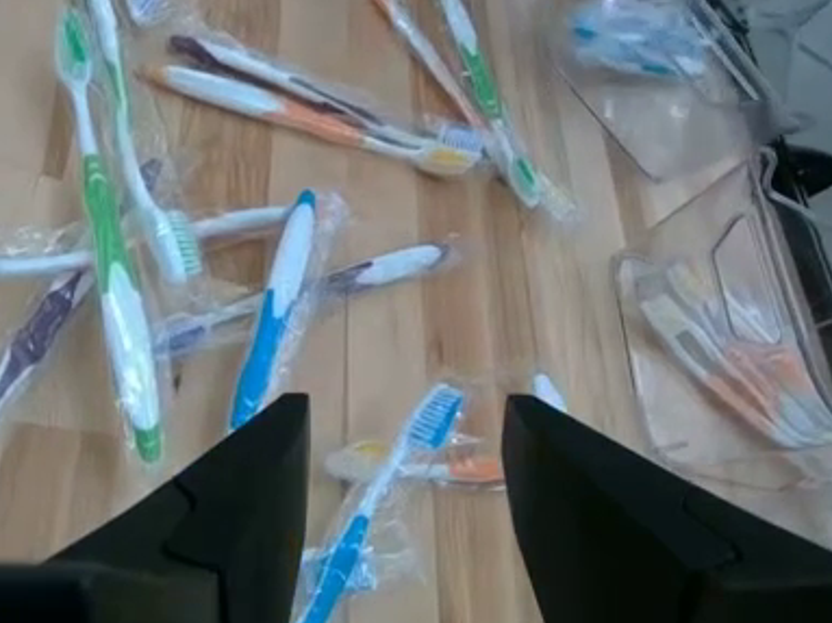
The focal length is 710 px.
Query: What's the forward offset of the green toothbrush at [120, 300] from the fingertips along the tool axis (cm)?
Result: 14 centimeters or so.
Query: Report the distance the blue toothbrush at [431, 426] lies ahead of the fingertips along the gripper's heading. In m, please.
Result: The blue toothbrush at [431, 426]: 0.16 meters.
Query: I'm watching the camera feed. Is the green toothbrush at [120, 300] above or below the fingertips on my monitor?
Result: In the 2D image, the green toothbrush at [120, 300] is above the fingertips.
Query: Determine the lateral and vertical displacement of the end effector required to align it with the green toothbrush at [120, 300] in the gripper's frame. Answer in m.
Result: The gripper should go 0.09 meters left and 0.03 meters down.
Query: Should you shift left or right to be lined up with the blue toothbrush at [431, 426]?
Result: Right, I think.
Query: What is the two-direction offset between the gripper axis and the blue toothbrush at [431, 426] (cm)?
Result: In the gripper's own frame, pointing the fingers straight at the blue toothbrush at [431, 426] calls for a shift of 3 centimeters right and 9 centimeters down.
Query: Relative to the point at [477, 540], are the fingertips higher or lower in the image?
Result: In the image, the fingertips appear higher than the point at [477, 540].
